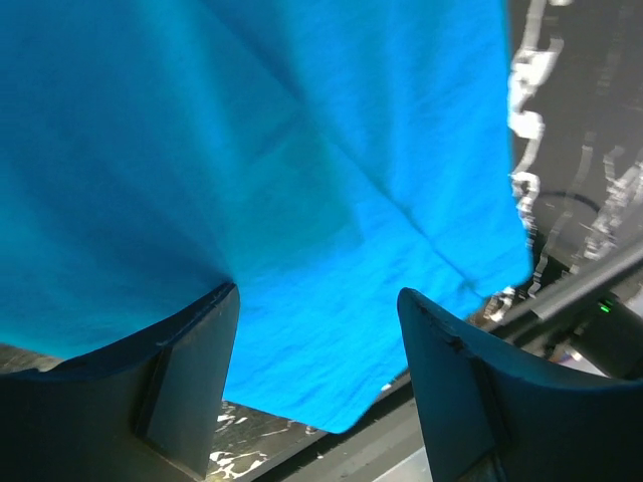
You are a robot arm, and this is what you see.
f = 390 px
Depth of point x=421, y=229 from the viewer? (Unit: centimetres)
~18.1 cm
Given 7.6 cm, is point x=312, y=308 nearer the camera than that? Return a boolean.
false
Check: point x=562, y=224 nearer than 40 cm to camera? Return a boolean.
true
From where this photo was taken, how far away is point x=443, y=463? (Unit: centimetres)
~9.6 cm
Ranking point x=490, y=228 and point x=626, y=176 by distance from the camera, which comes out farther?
point x=626, y=176
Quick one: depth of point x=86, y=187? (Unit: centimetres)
~10.5 cm
